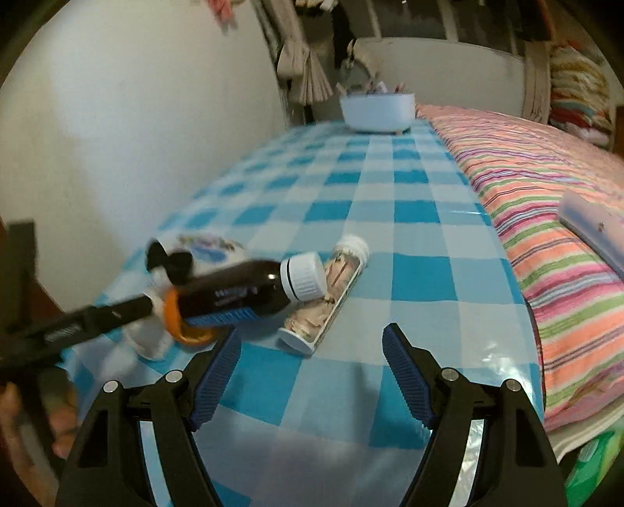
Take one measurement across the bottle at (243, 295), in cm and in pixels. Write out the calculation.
True size ≈ 3.9 cm
Opposite edges: (236, 265), (250, 320)
Size in pixels = √((250 − 236)² + (320 − 265)²) = 57 px
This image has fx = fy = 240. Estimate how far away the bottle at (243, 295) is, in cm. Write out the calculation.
Depth = focal length × true size / size in pixels = 240 × 3.9 / 57 = 16.4 cm
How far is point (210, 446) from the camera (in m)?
0.119
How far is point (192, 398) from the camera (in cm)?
6.6
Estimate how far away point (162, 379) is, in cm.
6.9
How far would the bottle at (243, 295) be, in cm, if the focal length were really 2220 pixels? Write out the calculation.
Depth = focal length × true size / size in pixels = 2220 × 3.9 / 57 = 151.9 cm
